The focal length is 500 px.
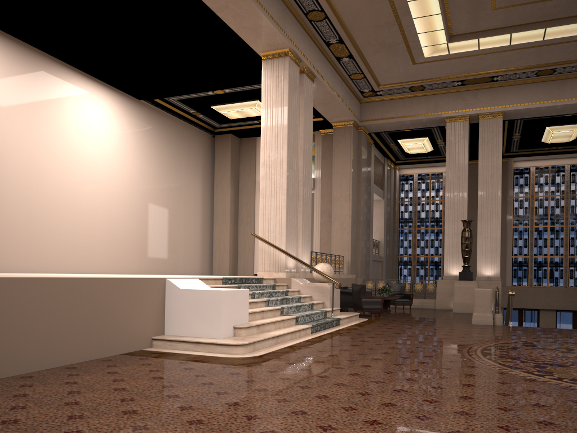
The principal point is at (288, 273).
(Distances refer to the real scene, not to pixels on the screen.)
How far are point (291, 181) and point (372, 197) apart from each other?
28.2 feet

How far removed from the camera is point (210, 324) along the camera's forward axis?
6830 millimetres

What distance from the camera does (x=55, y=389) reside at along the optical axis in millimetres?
4356

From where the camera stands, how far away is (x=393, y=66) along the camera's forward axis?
48.7ft

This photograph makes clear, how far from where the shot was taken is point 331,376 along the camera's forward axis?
5123mm

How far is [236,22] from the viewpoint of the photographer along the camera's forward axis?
1050 cm

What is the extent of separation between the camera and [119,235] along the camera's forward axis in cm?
1461

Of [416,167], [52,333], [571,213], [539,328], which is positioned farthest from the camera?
[416,167]

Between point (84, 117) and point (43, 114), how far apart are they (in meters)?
1.36

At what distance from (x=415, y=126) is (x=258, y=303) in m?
11.5

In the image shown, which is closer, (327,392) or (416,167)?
(327,392)

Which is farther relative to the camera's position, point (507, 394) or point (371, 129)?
point (371, 129)

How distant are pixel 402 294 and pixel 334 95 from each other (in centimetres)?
652

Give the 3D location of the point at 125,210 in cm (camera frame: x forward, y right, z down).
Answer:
(1482, -487, -188)

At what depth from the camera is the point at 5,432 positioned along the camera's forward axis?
3.17 m

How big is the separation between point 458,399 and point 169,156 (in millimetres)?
14564

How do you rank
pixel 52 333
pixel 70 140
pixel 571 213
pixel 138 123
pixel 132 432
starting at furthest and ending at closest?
pixel 571 213, pixel 138 123, pixel 70 140, pixel 52 333, pixel 132 432

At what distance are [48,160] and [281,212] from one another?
593 centimetres

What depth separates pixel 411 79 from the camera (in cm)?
1579

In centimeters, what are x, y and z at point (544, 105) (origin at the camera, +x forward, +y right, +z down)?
(1525, 785, -515)

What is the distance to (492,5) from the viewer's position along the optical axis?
11.6 meters

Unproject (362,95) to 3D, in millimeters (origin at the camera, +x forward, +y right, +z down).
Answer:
(16966, 2513, -6098)
